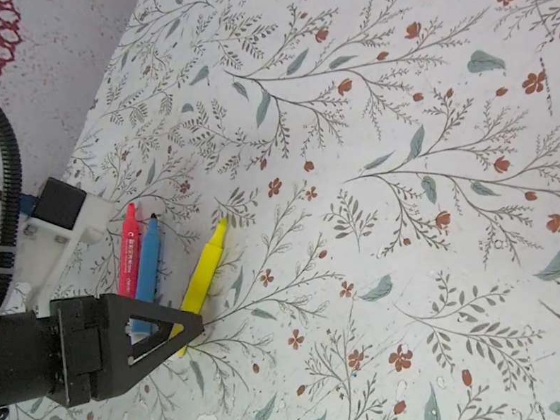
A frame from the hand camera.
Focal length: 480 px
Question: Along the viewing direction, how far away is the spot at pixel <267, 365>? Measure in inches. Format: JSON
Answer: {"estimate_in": 14.9}

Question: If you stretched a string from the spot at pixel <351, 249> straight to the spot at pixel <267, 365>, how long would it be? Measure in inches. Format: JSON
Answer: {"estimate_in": 4.2}

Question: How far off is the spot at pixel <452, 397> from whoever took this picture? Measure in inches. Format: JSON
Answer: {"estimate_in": 10.6}

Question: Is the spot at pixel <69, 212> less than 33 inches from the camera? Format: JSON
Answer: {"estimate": true}

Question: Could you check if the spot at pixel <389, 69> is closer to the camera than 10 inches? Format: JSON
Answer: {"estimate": false}

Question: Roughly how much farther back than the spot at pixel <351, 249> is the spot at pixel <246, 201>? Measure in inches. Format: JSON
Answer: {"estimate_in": 4.0}

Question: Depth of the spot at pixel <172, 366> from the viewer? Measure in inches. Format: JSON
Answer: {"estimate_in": 17.7}

